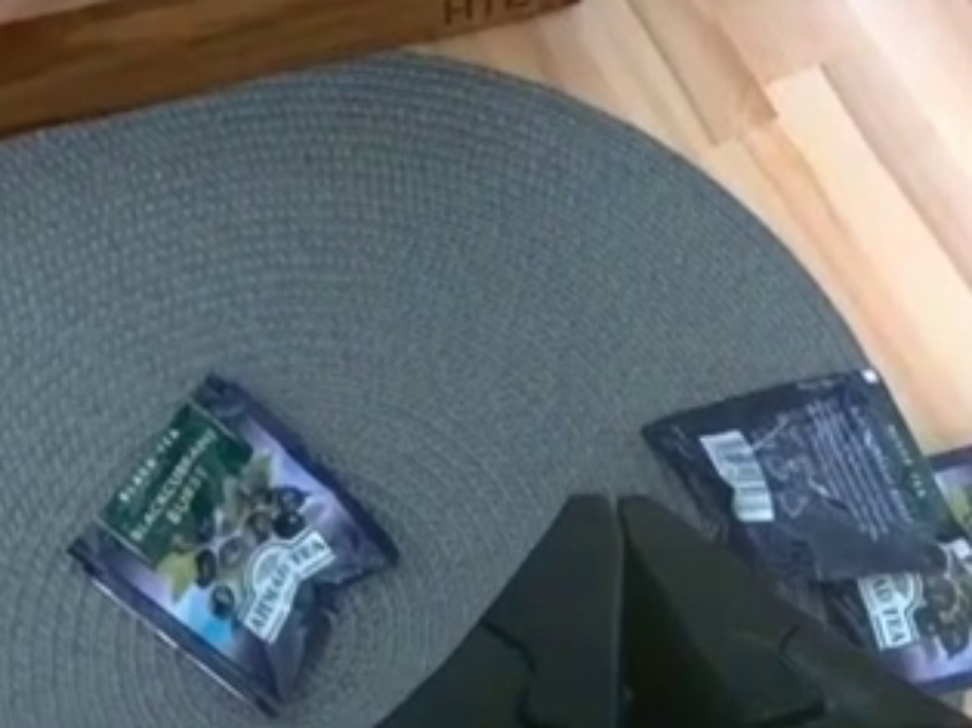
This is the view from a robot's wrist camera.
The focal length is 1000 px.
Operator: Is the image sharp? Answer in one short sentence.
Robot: No, the image is somewhat soft and blurry.
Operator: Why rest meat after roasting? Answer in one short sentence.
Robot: Resting helps the meat keep its juices when it is cut.
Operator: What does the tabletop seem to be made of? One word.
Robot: Wood
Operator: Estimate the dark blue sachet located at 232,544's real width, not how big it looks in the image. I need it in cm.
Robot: 6.9
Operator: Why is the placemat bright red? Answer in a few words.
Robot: It isn't red; it's grey.
